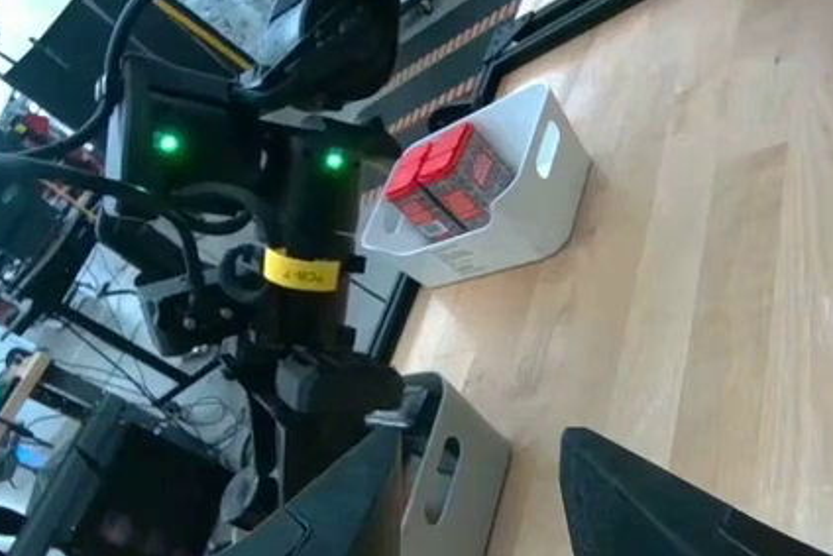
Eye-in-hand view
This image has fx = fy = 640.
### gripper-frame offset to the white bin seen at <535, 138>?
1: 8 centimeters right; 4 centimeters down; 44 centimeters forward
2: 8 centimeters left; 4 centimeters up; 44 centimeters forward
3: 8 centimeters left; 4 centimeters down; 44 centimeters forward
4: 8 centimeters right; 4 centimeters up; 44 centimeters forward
4

